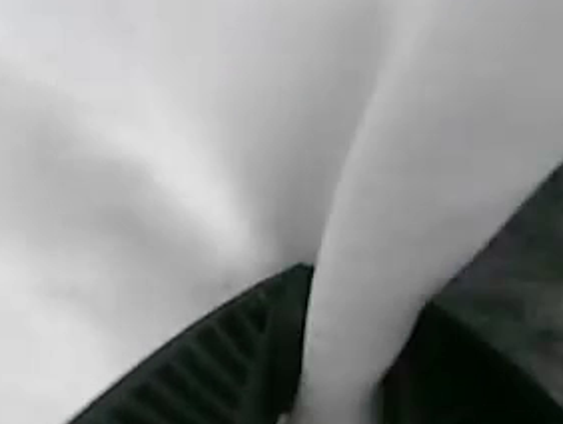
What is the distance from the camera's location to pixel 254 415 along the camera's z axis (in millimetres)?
107

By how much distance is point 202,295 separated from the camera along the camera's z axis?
5.30 inches

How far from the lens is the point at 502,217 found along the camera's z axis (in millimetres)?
117

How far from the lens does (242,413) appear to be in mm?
105

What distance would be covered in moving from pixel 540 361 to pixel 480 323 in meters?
0.012

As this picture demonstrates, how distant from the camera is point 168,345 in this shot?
0.115 meters

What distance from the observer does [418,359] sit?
11.4cm

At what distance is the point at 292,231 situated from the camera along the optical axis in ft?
0.419

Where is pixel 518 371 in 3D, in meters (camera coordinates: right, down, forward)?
(0.029, 0.019, 0.108)

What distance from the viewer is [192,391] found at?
10.7 centimetres

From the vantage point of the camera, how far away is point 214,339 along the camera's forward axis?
0.116 m

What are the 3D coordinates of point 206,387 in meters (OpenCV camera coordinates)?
(-0.008, 0.020, 0.108)

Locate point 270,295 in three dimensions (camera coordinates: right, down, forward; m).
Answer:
(-0.001, 0.011, 0.125)
